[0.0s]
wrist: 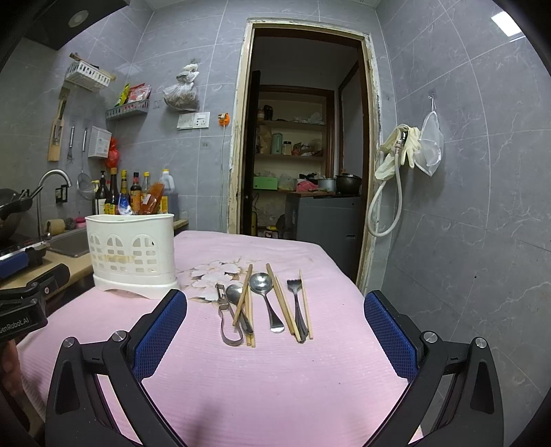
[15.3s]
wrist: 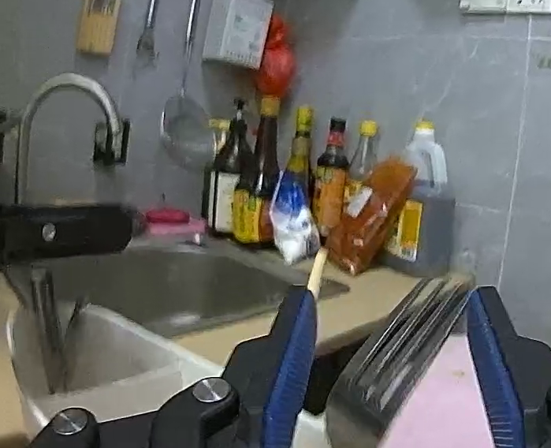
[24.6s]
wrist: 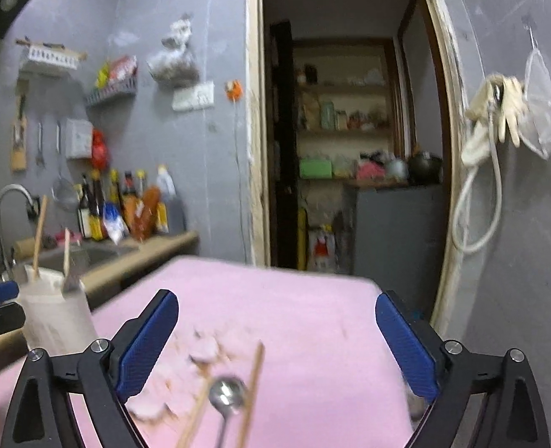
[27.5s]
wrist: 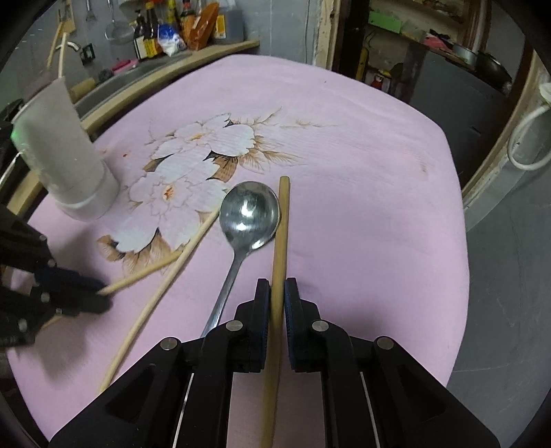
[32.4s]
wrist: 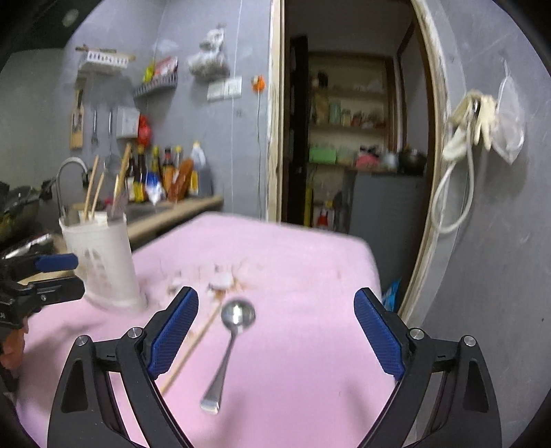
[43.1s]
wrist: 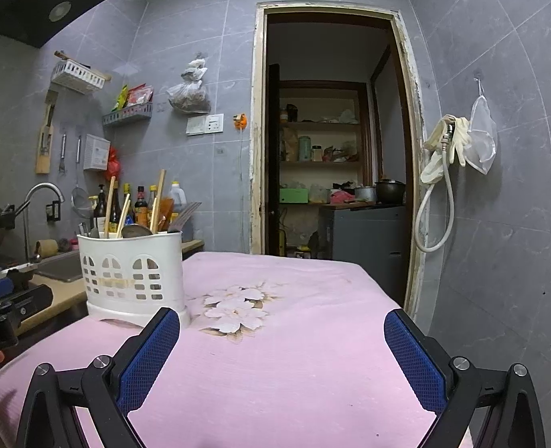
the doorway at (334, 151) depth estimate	221.7 centimeters
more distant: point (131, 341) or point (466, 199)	Point (466, 199)
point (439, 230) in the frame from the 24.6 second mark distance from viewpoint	109.5 centimeters
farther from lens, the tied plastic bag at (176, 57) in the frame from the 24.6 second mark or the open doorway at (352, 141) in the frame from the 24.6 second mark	The open doorway
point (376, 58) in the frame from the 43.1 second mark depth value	164.4 centimeters
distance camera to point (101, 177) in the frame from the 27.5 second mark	14.2 centimeters
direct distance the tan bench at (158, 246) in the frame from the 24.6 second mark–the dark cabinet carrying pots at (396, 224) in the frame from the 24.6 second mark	100.8 centimeters
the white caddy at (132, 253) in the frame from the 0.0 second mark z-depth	27.0 centimeters
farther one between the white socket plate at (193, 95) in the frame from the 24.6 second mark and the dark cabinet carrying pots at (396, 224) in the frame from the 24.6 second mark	The dark cabinet carrying pots
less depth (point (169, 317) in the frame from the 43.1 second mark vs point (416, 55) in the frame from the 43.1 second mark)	Point (169, 317) in the frame from the 43.1 second mark
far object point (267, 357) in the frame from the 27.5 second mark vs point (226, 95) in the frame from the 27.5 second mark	Point (226, 95) in the frame from the 27.5 second mark
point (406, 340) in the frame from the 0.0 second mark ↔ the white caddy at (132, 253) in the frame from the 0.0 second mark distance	33.6 centimeters
